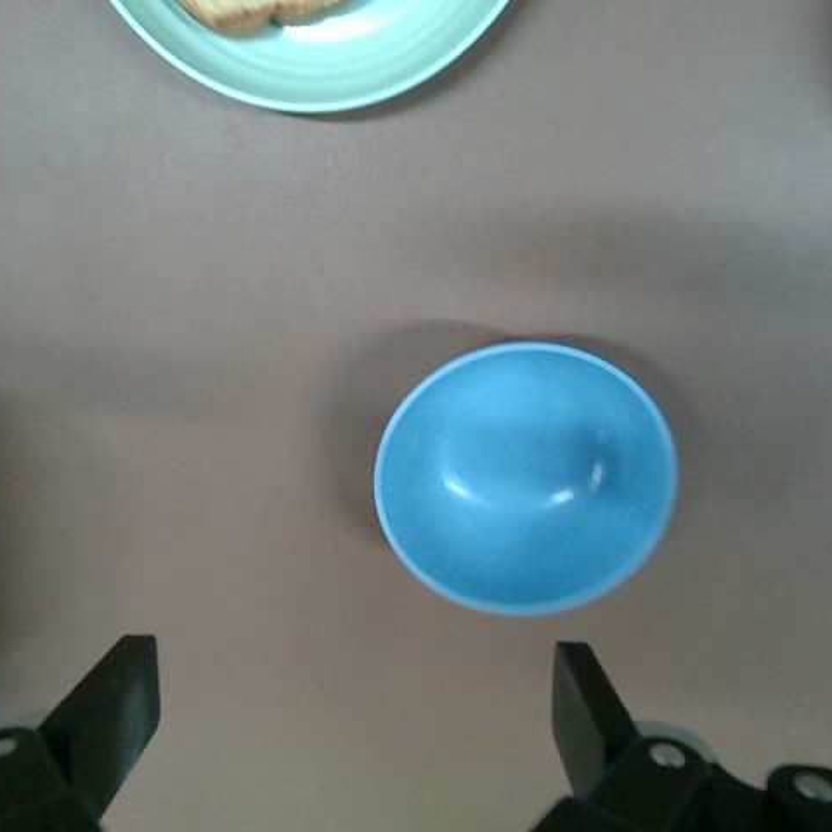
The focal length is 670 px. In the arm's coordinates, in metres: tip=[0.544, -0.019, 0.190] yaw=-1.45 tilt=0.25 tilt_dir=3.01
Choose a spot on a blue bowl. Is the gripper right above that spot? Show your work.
Blue bowl: pixel (526, 472)
Going straight down, the gripper lands at: (398, 441)
Offset right in the picture ≈ 0.065 m
Offset up in the picture ≈ -0.029 m
Picture right, in the arm's axes = (cos(yaw), sin(yaw)) = (cos(-1.45), sin(-1.45)) = (0.121, -0.993)
Picture up, in the arm's axes = (-sin(yaw), cos(yaw)) = (0.993, 0.121)
Move = offset right × picture right + offset up × picture up = 0.065 × (0.121, -0.993) + (-0.029) × (0.993, 0.121) = (-0.021, -0.068) m
Target = tip + move = (0.544, -0.019) + (-0.021, -0.068) = (0.523, -0.087) m
Distance to move = √((-0.021)² + (-0.068)²) = 0.071 m
Lined up (within 0.02 m)? 0.071 ≥ 0.02, so no
